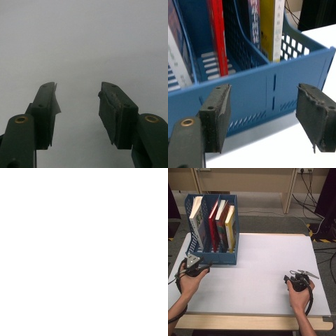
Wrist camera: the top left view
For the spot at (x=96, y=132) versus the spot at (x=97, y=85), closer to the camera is the spot at (x=96, y=132).
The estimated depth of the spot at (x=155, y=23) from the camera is 17.3 cm.
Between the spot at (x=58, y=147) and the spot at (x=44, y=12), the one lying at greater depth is the spot at (x=44, y=12).
